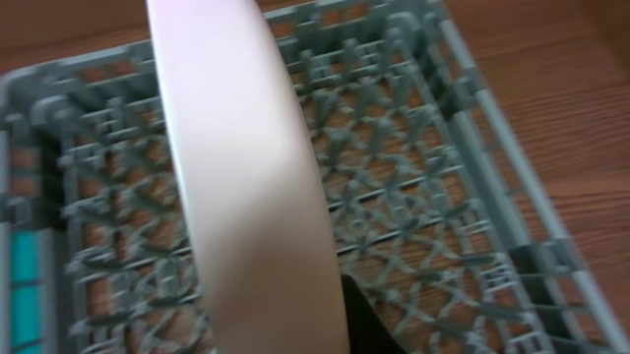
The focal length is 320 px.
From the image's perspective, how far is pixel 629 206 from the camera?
15.21 inches

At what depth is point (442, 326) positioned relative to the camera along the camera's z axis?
0.333 metres

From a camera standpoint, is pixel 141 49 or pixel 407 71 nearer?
pixel 141 49

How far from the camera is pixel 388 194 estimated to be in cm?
37.8

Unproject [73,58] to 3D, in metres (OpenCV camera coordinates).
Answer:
(-0.255, -0.125, 0.337)

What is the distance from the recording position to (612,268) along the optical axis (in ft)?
1.192

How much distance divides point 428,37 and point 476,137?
0.136m

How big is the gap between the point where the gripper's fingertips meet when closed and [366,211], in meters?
0.284

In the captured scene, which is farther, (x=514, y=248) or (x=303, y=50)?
(x=303, y=50)

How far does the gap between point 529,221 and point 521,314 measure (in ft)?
0.305

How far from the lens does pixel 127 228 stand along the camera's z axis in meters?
0.370

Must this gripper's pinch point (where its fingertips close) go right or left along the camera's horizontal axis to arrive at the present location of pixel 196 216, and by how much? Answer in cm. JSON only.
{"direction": "left", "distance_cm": 2.0}

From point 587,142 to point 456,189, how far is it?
19.7 centimetres

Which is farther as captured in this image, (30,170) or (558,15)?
(558,15)

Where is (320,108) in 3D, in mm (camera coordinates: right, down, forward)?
(11, -85, 407)

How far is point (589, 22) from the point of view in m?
0.475

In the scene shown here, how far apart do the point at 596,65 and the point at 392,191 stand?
0.363m

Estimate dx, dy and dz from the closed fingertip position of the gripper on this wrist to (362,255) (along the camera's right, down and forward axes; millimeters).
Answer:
(57, 54, 263)

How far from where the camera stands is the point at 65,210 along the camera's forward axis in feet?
1.193

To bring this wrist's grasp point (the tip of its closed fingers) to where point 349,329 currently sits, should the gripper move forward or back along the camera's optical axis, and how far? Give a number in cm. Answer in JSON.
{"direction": "back", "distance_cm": 3.3}

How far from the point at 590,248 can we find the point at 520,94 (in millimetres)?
211

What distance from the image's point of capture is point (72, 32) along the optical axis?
0.469 m

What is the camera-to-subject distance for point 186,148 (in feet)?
0.182

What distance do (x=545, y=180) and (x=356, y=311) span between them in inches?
17.06

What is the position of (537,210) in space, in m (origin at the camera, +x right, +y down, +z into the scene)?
(0.207, 0.032, 0.290)

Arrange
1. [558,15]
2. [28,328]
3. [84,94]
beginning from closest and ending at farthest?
[28,328], [84,94], [558,15]

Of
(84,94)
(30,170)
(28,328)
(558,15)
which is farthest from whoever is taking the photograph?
(558,15)
